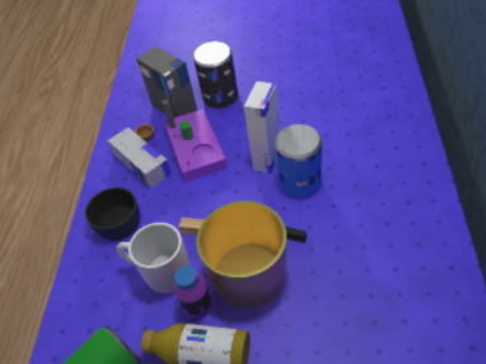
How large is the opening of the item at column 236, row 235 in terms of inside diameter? 11cm
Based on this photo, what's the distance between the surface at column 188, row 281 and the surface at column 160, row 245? 13cm
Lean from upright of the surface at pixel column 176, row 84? 0°
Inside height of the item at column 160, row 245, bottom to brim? 8cm
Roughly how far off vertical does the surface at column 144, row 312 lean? 90°
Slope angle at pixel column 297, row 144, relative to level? 0°
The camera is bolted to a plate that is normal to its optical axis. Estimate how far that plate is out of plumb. 50°
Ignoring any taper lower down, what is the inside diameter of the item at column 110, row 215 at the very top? 8cm
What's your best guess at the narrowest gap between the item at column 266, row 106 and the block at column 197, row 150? 5cm
